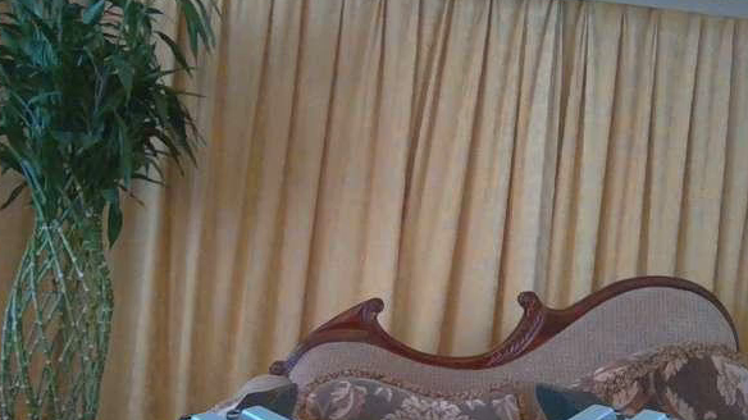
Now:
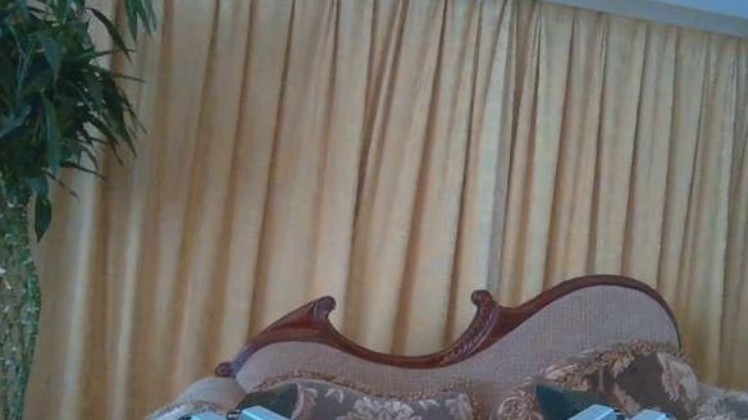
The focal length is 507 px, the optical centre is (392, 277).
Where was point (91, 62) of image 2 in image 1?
[158, 81]
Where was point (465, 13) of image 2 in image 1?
[511, 16]
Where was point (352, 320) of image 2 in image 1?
[401, 321]
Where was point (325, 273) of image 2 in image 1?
[374, 275]
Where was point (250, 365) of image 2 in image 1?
[302, 364]
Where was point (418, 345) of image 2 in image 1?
[465, 345]
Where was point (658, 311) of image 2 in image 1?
[714, 313]
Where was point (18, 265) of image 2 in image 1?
[94, 269]
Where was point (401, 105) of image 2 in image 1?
[447, 110]
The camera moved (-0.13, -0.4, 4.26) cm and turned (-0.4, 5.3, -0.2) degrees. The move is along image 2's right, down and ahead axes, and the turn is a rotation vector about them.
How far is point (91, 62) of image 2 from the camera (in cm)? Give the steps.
Same point in image 1: (158, 81)
Lens distortion: small
Corrected for the turn = (158, 81) rotated by (0.4, -5.3, 0.2) degrees = (98, 66)
Parallax in x = 98 - 91 = 7 px, too small to triangulate
Estimated depth ≈ 158.1 cm
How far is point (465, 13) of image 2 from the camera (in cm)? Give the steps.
Same point in image 1: (511, 16)
Lens distortion: small
Corrected for the turn = (511, 16) rotated by (0.4, -5.3, 0.2) degrees = (464, 16)
Parallax in y = 16 - 13 = 3 px, too small to triangulate
Estimated depth ≈ 233.0 cm
